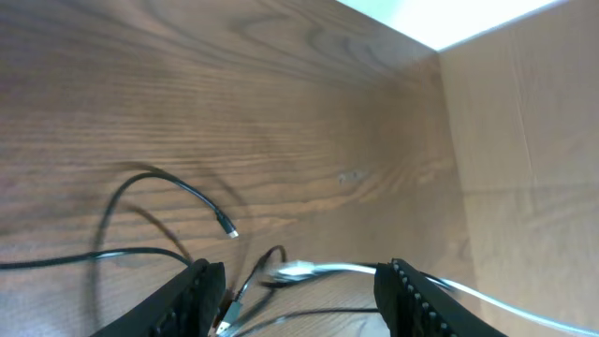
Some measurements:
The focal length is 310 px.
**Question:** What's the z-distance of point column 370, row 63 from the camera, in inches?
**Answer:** 23.1 in

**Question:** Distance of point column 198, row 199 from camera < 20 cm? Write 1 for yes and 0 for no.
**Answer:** 0

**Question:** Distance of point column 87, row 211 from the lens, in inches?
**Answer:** 9.4 in

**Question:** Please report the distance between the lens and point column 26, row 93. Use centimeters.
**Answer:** 22.2 cm

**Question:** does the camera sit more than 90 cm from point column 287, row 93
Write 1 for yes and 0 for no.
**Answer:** 0

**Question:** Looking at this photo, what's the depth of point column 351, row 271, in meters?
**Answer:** 0.461 m

